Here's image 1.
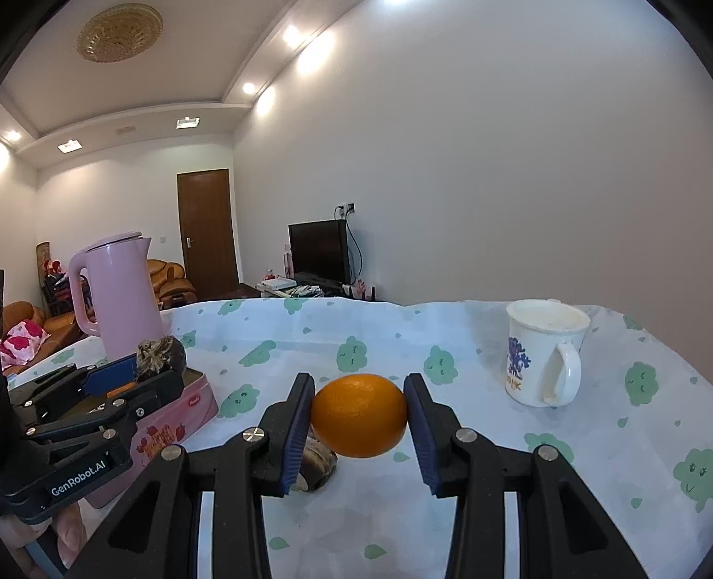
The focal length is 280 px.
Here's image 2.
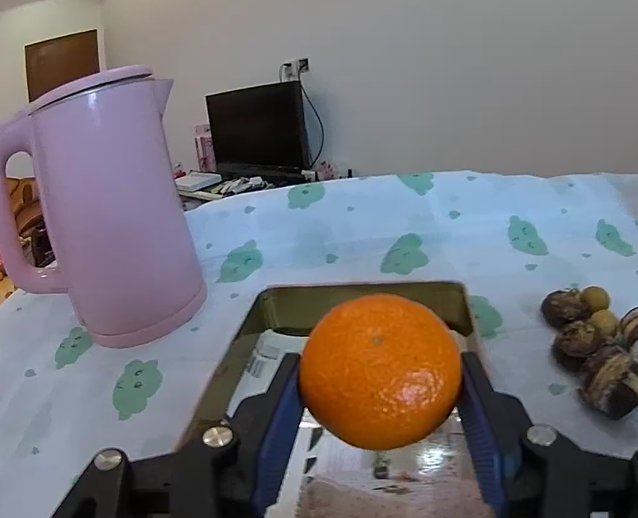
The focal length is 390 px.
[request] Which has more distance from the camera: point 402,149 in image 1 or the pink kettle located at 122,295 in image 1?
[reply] point 402,149 in image 1
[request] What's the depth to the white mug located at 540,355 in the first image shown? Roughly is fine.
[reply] approx. 22 cm
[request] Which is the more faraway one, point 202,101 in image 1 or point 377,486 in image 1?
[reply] point 202,101 in image 1
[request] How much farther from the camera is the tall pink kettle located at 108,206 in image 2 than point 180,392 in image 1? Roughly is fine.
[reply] 14 cm
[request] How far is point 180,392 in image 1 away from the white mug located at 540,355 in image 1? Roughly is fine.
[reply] approx. 30 cm
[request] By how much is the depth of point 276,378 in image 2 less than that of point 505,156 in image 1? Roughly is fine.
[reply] 92 cm
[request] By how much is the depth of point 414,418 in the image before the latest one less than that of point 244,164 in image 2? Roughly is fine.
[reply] 200 cm
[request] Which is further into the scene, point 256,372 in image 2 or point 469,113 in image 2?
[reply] point 469,113 in image 2
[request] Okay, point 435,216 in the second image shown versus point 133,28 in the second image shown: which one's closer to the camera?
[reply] point 435,216 in the second image shown
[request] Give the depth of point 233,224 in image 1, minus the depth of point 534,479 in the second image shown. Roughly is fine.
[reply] 409 cm
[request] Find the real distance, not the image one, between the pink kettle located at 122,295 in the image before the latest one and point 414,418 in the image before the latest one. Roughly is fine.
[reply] approx. 49 cm
